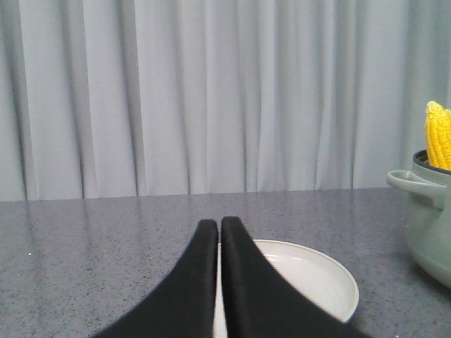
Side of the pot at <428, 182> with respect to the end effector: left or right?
right
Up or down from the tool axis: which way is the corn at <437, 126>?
down
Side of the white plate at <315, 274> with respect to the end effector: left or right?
right
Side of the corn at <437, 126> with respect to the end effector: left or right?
right
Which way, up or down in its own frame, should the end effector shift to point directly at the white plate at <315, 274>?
down
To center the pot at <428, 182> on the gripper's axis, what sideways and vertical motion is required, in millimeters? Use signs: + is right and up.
226, -92
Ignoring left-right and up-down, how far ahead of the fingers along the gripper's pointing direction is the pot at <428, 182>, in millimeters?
231
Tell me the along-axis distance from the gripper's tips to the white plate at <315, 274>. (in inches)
8.7
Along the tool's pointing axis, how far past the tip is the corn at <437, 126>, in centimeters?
30.8
